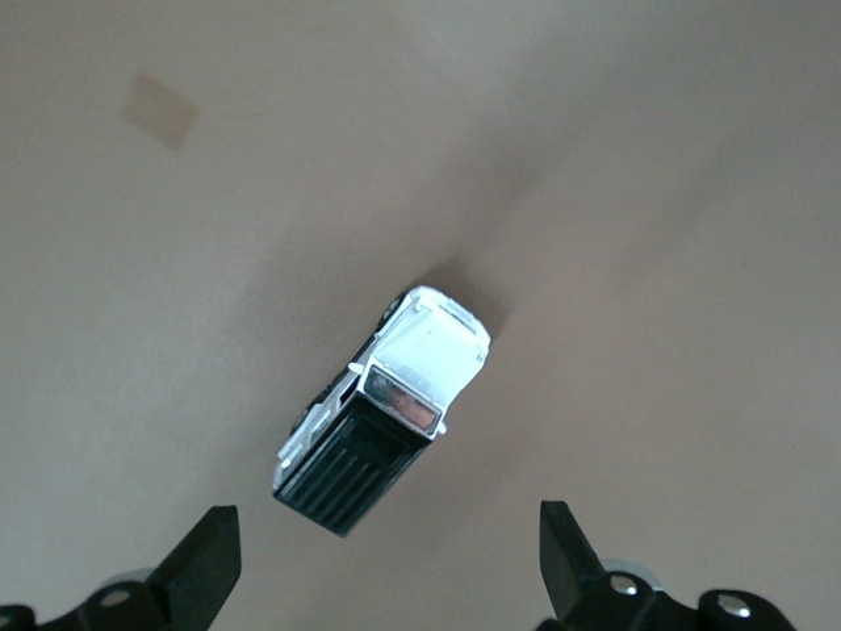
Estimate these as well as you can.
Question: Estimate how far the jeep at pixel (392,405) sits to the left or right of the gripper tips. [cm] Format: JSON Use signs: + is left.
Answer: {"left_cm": 0.5}

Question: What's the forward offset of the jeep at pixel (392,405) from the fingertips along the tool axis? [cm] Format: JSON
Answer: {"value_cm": 7.2}

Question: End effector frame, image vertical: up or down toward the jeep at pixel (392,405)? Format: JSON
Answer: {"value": "up"}

